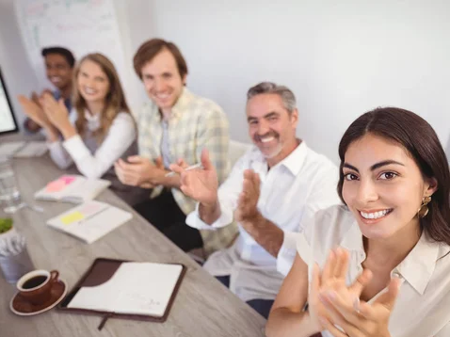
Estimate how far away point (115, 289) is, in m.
0.933
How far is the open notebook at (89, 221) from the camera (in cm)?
127.9
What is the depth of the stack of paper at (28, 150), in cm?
210.2
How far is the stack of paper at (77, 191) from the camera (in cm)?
153.3
